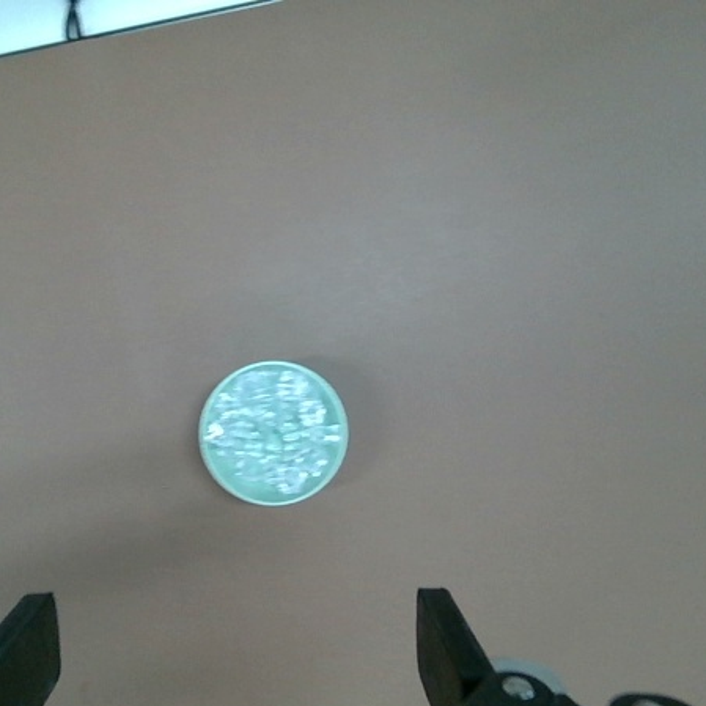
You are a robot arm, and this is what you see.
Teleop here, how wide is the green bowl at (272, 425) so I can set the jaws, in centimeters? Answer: Just about 13.8 centimeters.
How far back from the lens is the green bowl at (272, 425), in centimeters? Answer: 57.8 centimeters or so.
